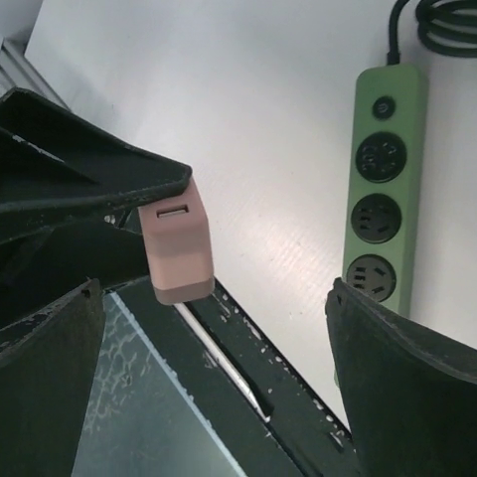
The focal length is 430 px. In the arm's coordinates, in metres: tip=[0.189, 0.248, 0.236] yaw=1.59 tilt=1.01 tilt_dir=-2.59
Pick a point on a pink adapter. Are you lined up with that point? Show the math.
Pink adapter: at (174, 218)
Where the gripper would land if it went straight down: (394, 245)
Offset right in the picture ~ -0.024 m
Offset up in the picture ~ 0.022 m
Picture right, in the arm's axes = (cos(yaw), sin(yaw)) = (cos(1.59), sin(1.59)) = (-0.019, 1.000)
Picture up, in the arm's axes = (-sin(yaw), cos(yaw)) = (-1.000, -0.019)
Move = offset right * picture right + offset up * picture up = -0.024 * (-0.019, 1.000) + 0.022 * (-1.000, -0.019) = (-0.022, -0.024) m
Target = tip + move = (0.189, 0.248) + (-0.022, -0.024) = (0.167, 0.224) m
Length of the move = sqrt((-0.022)**2 + (-0.024)**2) = 0.033 m
Lined up (within 0.02 m)? 0.033 >= 0.02, so no
